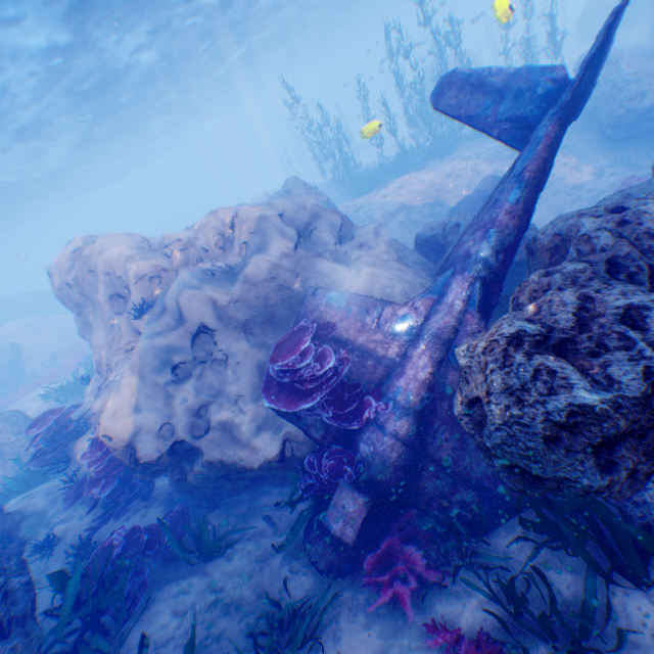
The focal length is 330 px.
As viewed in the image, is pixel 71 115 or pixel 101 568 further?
pixel 71 115

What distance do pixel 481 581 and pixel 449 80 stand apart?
8953 millimetres

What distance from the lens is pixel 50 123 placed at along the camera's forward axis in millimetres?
20844

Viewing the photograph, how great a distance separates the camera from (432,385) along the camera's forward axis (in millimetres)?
5047

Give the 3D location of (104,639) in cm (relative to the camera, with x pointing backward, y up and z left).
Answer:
(-461, -440, 314)

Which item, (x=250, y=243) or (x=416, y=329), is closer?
(x=416, y=329)

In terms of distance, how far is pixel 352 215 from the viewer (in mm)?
15844

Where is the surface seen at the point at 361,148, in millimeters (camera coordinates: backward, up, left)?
(-40219, 21932, -4210)

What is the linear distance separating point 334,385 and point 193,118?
157 feet

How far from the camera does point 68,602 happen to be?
470 centimetres

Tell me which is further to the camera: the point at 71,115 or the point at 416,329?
the point at 71,115

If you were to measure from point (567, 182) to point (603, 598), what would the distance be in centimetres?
1458

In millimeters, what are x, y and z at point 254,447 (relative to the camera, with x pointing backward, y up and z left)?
(-6309, -2316, 1390)

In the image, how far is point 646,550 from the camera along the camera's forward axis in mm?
2980

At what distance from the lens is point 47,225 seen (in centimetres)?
5438

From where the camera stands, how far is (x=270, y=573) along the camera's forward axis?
5668 mm

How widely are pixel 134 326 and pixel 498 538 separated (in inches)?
376

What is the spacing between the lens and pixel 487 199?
17.6ft

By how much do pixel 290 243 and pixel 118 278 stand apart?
5.83 m

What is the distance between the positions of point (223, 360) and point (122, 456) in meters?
2.85

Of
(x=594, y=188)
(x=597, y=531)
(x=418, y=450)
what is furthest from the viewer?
(x=594, y=188)

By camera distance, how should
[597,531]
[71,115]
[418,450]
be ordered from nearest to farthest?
[597,531], [418,450], [71,115]

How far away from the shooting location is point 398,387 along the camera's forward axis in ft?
16.9
